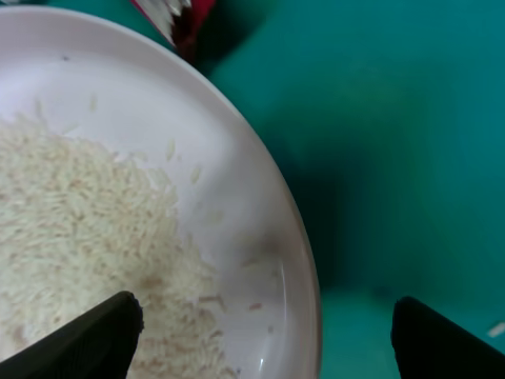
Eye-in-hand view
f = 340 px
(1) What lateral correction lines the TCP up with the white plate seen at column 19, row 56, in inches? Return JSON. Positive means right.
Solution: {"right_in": -3.2}
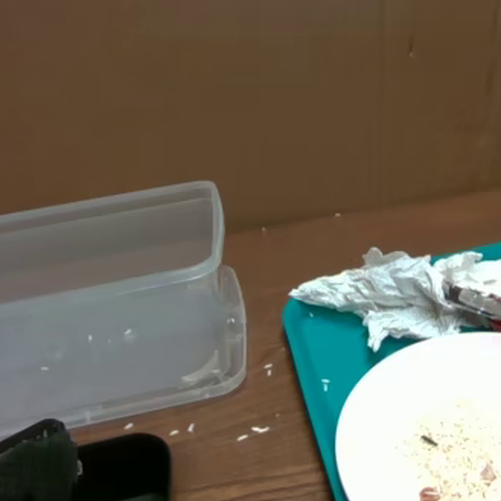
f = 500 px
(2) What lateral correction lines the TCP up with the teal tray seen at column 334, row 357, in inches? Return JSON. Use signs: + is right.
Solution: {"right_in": 0.7}
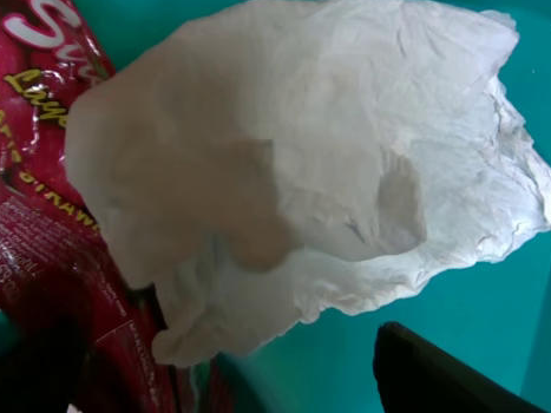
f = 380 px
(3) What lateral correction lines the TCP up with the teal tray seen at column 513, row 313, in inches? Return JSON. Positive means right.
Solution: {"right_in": 4.1}
